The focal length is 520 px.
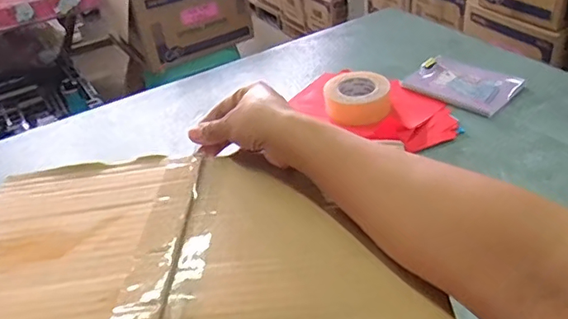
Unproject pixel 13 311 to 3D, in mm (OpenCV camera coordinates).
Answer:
(-162, 91, 359)

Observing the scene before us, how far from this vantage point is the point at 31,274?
0.38m

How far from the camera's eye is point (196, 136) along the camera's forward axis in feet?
1.55

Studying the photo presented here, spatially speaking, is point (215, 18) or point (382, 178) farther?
point (215, 18)

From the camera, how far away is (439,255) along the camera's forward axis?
0.955ft

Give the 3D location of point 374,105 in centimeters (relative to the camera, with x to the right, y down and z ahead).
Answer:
(17.9, -10.7, 100.0)

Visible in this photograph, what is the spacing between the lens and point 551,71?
43.16 inches

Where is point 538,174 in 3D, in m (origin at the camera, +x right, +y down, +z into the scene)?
(0.425, 0.026, 0.826)

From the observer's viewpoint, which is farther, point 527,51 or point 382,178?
point 527,51

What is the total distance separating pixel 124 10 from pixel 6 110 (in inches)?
39.57

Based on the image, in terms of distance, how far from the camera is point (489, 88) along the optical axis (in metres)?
1.05

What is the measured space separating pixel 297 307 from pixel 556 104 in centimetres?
88.2

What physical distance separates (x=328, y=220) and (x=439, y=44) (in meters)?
1.06

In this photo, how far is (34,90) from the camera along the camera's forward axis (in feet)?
8.53

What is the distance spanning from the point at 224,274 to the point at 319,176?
0.293 feet

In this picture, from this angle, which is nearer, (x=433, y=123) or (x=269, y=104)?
(x=269, y=104)

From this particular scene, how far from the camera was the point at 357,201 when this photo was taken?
0.34m

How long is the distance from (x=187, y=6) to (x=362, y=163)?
176.8 cm

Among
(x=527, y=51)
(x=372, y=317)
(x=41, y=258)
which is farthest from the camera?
(x=527, y=51)

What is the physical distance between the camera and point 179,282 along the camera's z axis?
350mm

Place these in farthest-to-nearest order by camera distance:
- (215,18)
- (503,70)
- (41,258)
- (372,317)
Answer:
(215,18) → (503,70) → (41,258) → (372,317)

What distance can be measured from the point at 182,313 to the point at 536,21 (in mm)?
1724

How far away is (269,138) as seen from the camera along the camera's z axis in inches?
15.83
